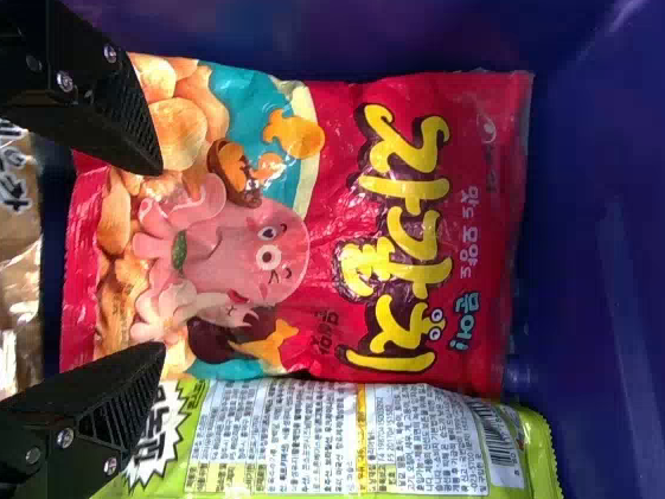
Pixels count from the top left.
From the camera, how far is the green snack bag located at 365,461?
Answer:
202 mm.
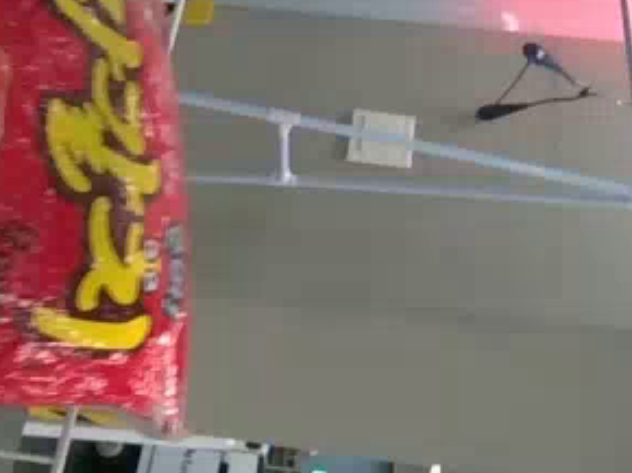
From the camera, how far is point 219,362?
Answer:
1692 mm.
